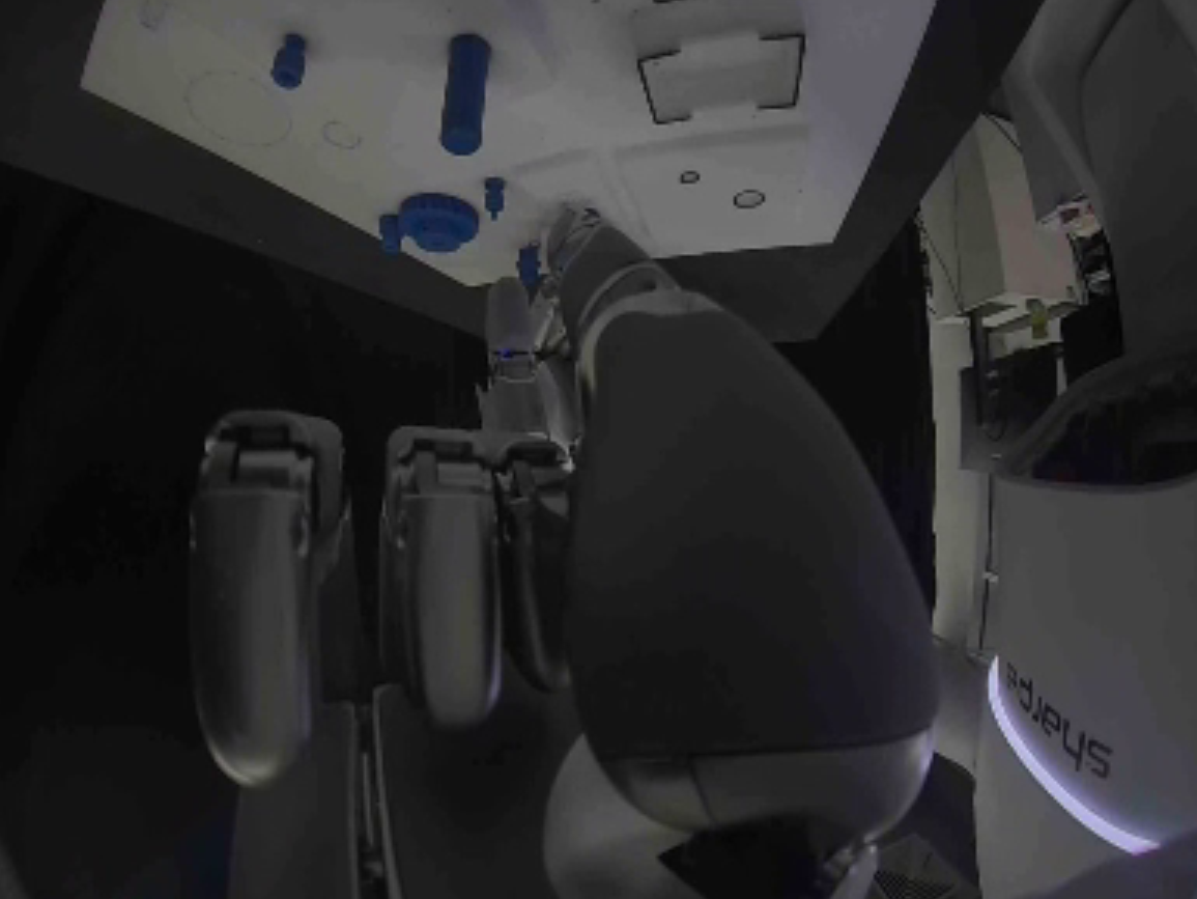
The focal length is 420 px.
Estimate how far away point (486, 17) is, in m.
0.131
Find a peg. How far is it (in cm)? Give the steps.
Pixel: (464, 91)
Endpoints: (459, 154), (471, 37)
Apparent size = sqrt((471 - 459)^2 + (154 - 37)^2) = 118 px
True size ≈ 4.1 cm
Distance from the camera = focal length * true size / apparent size = 420 * 4.1 / 118 = 14.6 cm
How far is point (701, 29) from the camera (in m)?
0.134
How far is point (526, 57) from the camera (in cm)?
15.3
